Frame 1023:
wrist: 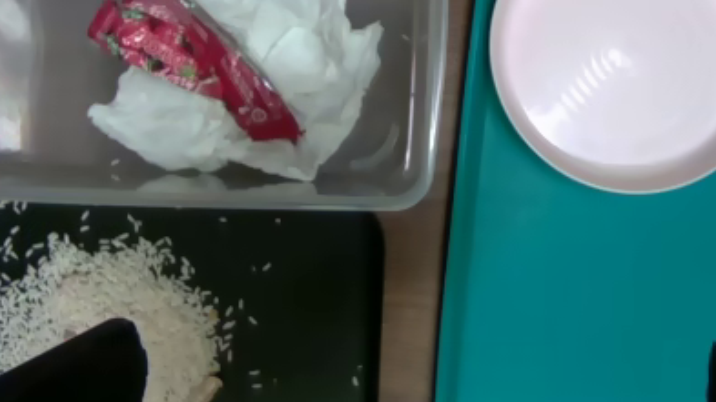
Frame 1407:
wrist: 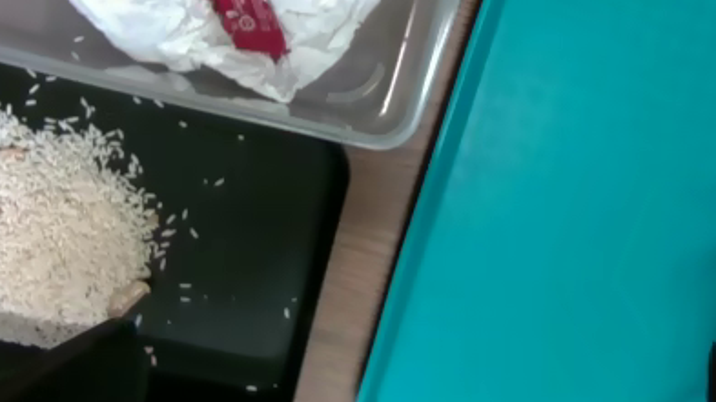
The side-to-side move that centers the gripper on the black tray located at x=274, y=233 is 9.8 cm to the left.
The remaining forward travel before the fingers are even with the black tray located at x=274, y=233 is 24.0 cm.
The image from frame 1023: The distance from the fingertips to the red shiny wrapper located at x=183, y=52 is 30.9 cm.
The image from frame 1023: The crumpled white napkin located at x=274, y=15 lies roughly 29.8 cm from the fingertips.
